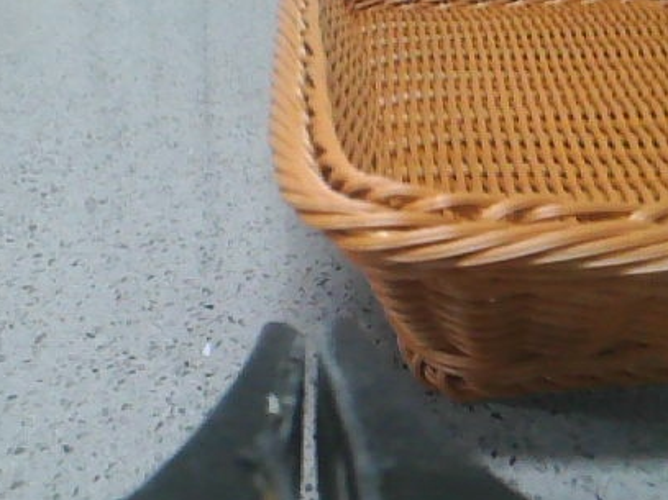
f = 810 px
* **depth order the point at (27, 418) vs the brown wicker basket at (552, 238) - farther:** point at (27, 418)
* **nearer to lens (the point at (9, 456) / the point at (642, 95)):** point at (9, 456)
* **distant one of the point at (222, 389), the point at (511, 125):** point at (511, 125)
* **front-most of the point at (360, 179), the point at (363, 322):** point at (360, 179)
* **the point at (27, 418)–the point at (511, 125) distance (cm):** 20.5
